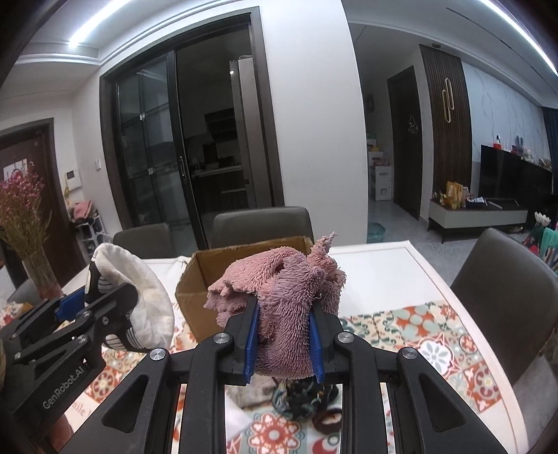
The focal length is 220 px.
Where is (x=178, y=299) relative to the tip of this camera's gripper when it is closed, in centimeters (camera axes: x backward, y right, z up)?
(-15.5, -15.6, -5.0)

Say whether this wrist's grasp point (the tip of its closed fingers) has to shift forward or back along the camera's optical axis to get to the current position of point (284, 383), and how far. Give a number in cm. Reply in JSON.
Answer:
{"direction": "forward", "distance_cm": 12.6}

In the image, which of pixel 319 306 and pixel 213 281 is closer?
pixel 319 306

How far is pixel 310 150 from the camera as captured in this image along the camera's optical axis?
1303mm

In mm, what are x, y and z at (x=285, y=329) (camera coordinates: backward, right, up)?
(-92, 1, -40)

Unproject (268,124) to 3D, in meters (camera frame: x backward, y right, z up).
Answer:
(-1.245, -0.091, 0.752)

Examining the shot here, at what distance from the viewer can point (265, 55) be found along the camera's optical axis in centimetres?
101.9

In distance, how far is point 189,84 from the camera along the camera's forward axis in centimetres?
255.0

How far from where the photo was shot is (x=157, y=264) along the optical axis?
70.4 centimetres

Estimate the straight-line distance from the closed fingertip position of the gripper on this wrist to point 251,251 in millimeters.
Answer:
299

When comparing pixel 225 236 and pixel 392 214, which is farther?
pixel 392 214

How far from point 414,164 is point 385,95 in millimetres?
1378

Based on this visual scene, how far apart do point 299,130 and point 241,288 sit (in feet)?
4.449

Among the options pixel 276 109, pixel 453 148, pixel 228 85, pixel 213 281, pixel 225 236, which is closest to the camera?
pixel 213 281

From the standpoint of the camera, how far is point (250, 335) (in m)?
0.081

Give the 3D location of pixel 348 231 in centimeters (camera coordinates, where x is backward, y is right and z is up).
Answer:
(-153.5, 48.9, 6.6)

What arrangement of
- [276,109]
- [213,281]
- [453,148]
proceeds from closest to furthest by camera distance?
[213,281] < [276,109] < [453,148]

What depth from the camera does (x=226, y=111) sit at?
3004mm

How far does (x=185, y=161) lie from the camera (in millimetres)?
1466

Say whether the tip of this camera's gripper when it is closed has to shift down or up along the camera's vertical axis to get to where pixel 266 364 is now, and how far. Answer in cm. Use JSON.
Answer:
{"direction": "down", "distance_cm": 2.4}

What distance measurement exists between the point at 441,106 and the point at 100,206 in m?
3.768

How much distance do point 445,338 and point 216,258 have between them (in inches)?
19.21

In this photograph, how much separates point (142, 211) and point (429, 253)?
9.287 feet

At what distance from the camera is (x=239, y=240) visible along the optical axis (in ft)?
2.522

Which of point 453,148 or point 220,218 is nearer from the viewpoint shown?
point 220,218

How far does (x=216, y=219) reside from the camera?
77.4cm

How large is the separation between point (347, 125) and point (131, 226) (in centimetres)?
205.6
